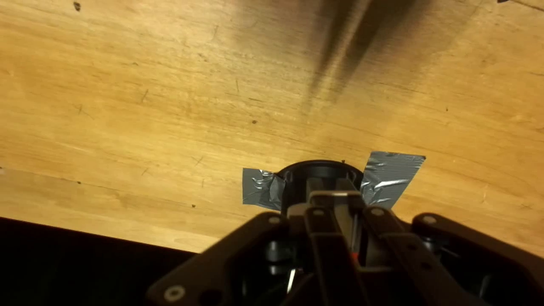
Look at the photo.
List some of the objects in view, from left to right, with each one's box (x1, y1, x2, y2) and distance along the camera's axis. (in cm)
- silver duct tape strip: [242, 168, 285, 211]; 33.7 cm
- black round container: [277, 160, 363, 215]; 30.3 cm
- silver duct tape strip: [360, 151, 426, 209]; 30.6 cm

